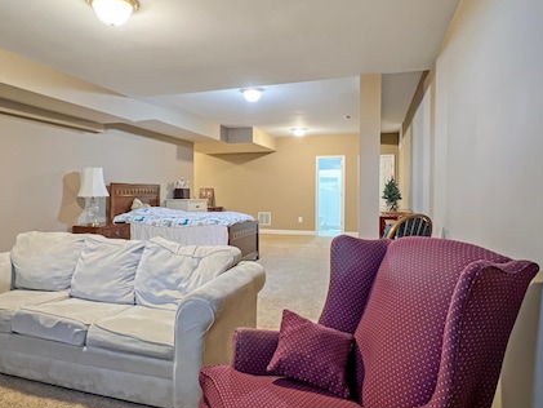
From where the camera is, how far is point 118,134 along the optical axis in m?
6.18

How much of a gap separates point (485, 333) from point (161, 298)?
1.91 m

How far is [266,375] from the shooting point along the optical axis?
5.29 ft

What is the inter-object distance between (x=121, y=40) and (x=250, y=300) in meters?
2.36

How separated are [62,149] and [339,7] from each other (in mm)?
4024

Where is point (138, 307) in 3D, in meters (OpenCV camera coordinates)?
(-0.87, 0.67, 2.47)

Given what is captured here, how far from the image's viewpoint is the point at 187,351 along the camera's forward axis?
1941mm

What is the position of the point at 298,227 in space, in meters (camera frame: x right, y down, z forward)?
(0.65, 0.62, 10.28)

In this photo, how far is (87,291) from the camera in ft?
8.68

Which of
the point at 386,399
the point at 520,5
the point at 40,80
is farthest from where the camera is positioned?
the point at 40,80

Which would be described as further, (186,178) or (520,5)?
(186,178)

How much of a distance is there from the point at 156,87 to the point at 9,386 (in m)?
3.37

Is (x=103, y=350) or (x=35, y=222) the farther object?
(x=35, y=222)

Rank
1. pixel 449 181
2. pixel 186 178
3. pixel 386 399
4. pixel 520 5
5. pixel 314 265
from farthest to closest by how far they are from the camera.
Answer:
pixel 186 178, pixel 314 265, pixel 449 181, pixel 520 5, pixel 386 399

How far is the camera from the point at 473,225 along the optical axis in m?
2.29

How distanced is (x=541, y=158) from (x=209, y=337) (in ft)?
5.25

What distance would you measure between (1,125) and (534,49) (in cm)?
475

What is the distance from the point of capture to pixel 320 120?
7.94 m

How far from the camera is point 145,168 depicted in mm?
6949

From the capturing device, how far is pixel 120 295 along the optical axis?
2.58 m

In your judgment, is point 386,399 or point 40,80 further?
point 40,80

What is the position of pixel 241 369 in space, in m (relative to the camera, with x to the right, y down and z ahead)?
(-0.13, 0.69, 1.63)

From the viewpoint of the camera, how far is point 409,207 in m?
6.80
